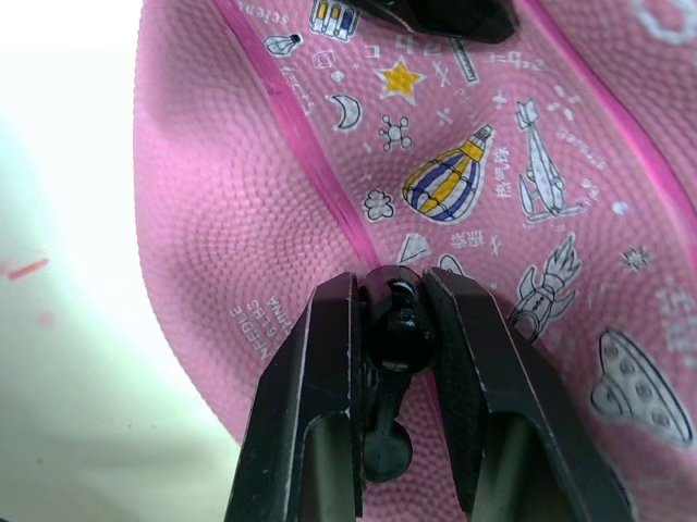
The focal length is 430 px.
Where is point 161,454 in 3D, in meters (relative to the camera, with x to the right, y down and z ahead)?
(-0.066, 0.070, 0.150)

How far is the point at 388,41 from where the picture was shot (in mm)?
83

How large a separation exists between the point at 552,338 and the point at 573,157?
35 mm

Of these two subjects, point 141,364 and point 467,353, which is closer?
point 467,353

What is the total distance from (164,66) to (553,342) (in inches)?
3.65

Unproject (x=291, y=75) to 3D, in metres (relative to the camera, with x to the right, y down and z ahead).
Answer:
(-0.011, -0.035, 0.084)

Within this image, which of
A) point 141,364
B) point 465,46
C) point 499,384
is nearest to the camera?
point 499,384

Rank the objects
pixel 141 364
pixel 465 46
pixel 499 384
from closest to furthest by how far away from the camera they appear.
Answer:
pixel 499 384, pixel 465 46, pixel 141 364

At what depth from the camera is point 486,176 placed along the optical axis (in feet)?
0.304

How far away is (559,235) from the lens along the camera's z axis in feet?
0.275

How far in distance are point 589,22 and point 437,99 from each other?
28 mm

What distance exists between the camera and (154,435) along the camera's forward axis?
152mm

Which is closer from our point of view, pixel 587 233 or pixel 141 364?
pixel 587 233

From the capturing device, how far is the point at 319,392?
6.2 cm

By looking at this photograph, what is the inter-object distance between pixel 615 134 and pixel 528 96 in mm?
18

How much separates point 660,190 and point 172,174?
91 mm

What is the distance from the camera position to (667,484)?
0.066 m

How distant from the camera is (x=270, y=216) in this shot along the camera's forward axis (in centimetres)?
9.2

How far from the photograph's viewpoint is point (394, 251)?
100 mm

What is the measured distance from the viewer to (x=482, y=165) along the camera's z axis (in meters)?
0.092

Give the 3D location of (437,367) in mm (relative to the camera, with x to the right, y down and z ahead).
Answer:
(18, 23, 88)

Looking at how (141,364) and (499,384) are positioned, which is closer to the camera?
(499,384)

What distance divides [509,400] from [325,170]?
0.055 m
